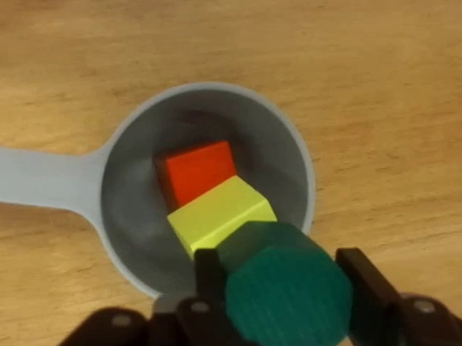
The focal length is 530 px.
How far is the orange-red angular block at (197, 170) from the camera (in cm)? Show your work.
True size ≈ 2.0 cm
Opposite edges: (191, 148), (203, 193)
Size in the image = sqrt((203 - 191)^2 + (193 - 148)^2) = 47 px
Distance from the camera = focal length * true size / size in the image = 530 * 2.0 / 47 = 22.6 cm
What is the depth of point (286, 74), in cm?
25.7
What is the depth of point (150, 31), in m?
0.239
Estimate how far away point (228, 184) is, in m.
0.213
